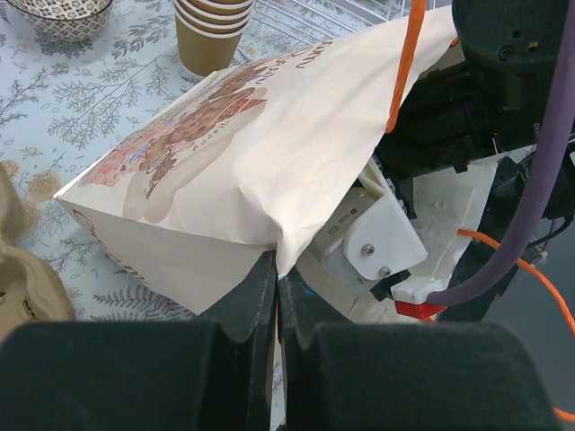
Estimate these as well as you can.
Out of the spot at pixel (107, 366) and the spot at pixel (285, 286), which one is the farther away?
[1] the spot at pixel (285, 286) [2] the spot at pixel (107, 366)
[1] the spot at pixel (285, 286)
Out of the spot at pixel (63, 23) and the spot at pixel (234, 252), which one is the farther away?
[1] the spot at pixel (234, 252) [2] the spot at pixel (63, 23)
[2] the spot at pixel (63, 23)
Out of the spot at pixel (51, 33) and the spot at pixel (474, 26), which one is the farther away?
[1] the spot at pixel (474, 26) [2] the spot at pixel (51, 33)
[2] the spot at pixel (51, 33)
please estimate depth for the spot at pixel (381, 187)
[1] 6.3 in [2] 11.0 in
[1] 6.3 in
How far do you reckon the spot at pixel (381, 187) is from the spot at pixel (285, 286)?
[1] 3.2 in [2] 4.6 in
[1] 3.2 in
